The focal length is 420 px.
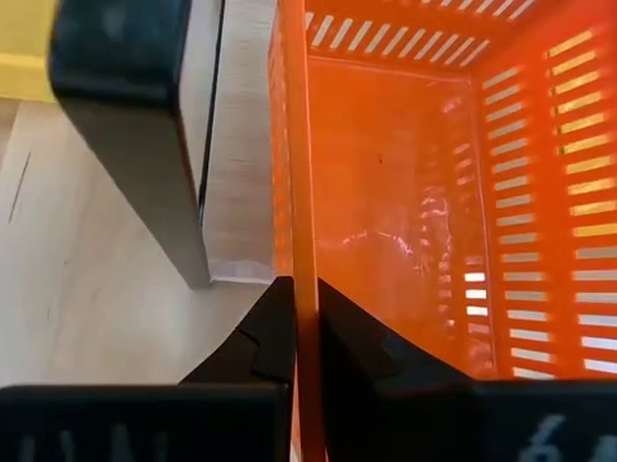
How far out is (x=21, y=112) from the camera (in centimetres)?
20.1

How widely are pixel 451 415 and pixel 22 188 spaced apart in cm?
22.1

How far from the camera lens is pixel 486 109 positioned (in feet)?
0.666

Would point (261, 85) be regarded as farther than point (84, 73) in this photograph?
Yes

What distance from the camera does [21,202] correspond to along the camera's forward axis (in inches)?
7.53

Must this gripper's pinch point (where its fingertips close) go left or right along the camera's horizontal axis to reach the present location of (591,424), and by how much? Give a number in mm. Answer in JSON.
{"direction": "right", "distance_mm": 24}

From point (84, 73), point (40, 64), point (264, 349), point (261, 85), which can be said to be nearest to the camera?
point (84, 73)

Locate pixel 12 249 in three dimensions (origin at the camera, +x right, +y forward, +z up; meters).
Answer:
(-0.141, 0.186, -0.009)

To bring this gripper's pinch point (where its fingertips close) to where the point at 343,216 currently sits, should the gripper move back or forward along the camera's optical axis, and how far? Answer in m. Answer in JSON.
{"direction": "forward", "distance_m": 0.073}

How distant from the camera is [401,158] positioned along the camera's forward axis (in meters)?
0.194

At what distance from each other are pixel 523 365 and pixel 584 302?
0.036 metres

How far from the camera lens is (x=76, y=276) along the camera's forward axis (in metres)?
0.189

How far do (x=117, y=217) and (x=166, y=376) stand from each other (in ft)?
0.265

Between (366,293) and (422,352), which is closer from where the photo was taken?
(422,352)

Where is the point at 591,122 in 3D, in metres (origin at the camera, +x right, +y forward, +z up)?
(0.104, 0.164, 0.040)

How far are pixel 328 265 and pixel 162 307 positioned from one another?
8.3cm

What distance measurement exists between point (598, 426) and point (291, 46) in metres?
0.098

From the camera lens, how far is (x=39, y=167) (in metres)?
0.197

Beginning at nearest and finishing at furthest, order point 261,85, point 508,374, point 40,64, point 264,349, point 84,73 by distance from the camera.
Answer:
point 84,73, point 264,349, point 40,64, point 508,374, point 261,85

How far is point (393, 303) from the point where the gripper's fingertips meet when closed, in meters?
0.082

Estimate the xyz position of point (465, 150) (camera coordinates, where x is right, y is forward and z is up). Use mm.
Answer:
(73, 203, 38)

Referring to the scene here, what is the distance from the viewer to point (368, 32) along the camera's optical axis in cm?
18.1

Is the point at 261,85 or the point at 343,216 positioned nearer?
the point at 343,216

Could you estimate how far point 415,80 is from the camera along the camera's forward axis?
7.98 inches

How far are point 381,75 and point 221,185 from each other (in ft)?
0.309

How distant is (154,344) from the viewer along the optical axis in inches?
7.50

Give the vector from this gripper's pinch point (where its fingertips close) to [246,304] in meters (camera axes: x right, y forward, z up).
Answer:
(-0.031, 0.095, -0.018)
